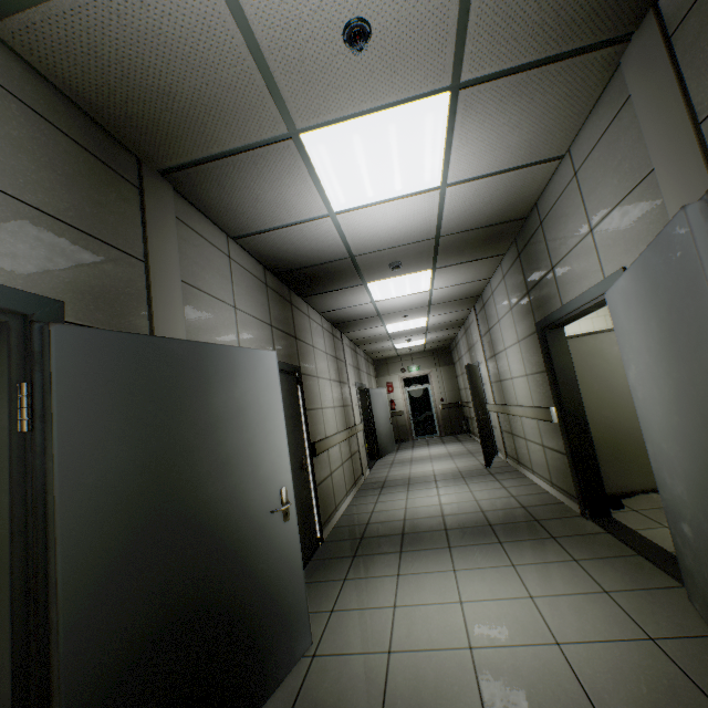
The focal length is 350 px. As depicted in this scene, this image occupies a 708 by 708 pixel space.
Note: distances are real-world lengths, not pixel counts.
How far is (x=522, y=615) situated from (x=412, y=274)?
399 centimetres

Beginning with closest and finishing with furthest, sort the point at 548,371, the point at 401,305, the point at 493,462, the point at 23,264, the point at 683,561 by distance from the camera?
the point at 23,264 → the point at 683,561 → the point at 548,371 → the point at 401,305 → the point at 493,462

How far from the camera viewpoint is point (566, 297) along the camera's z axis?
3346 millimetres

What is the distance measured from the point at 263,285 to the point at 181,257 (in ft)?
4.83

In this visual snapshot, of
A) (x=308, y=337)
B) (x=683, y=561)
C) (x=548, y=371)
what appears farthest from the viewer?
(x=308, y=337)

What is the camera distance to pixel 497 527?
394 cm

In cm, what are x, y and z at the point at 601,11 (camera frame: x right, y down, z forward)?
(124, -172, 178)

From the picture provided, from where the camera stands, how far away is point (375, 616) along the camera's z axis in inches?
104

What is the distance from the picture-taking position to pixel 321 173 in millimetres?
2646

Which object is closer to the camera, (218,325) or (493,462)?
(218,325)

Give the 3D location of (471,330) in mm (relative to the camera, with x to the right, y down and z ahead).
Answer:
(2824, -570, 8484)

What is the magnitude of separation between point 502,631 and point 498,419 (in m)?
5.43

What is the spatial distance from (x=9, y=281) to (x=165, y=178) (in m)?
1.42

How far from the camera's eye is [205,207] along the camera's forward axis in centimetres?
283

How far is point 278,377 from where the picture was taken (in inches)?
104

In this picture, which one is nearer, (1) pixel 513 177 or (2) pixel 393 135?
(2) pixel 393 135

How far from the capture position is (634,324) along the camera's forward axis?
80.4 inches

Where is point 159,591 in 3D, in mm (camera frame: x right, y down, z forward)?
(-857, 1047, 1562)

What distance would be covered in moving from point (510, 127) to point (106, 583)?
11.2ft

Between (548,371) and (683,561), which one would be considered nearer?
(683,561)

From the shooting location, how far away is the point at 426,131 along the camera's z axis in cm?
239

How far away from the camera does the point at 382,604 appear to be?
9.11 feet

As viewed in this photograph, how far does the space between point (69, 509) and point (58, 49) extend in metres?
1.96
